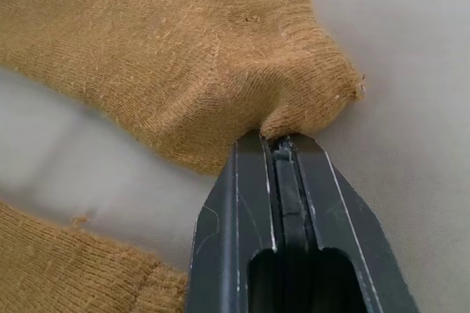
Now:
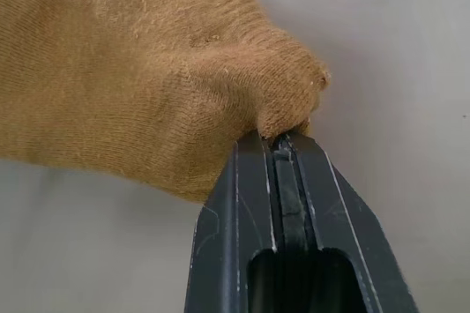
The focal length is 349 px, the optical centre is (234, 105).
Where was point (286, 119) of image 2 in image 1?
moved
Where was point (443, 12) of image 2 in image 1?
out of view
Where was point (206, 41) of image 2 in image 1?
moved
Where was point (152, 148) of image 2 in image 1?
moved
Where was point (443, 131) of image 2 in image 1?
out of view
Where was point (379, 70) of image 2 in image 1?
out of view
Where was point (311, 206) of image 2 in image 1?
on the gripper
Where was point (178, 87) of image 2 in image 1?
moved
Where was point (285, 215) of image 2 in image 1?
on the gripper
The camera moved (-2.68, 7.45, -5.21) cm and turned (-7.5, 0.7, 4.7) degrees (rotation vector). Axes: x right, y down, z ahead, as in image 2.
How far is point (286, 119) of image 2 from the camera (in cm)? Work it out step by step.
Same point in image 1: it moved, so can't triangulate
Estimated depth ≈ 8.6 cm
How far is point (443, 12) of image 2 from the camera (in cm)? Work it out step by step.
Same point in image 1: out of view, so can't triangulate
Estimated depth ≈ 13.1 cm
